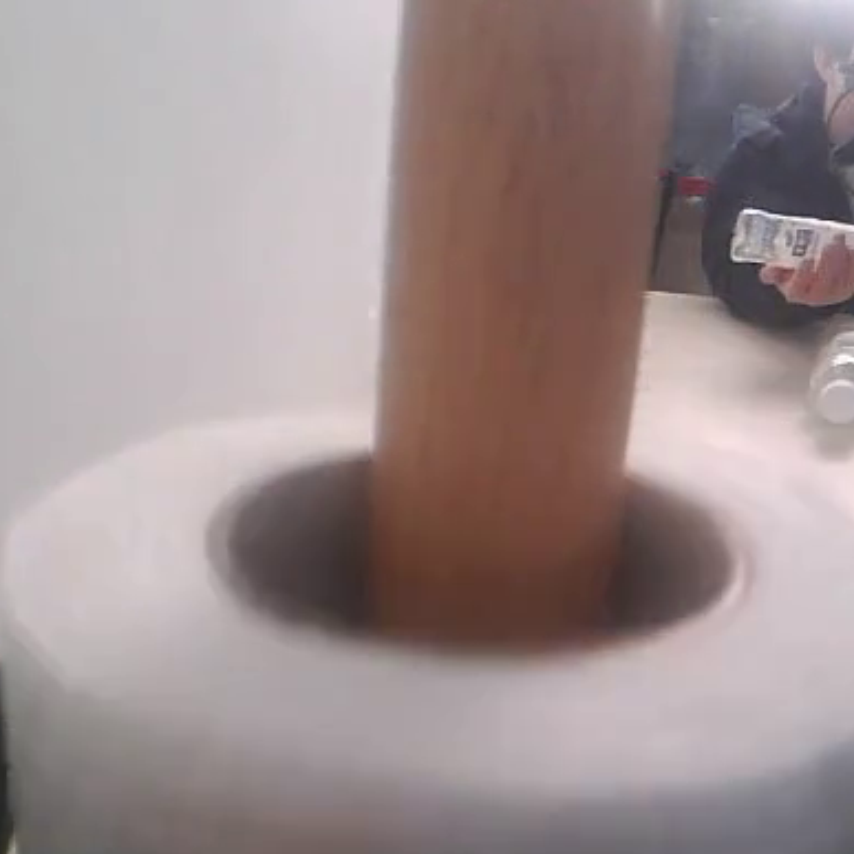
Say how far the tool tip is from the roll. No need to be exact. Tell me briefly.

Something like 5cm.

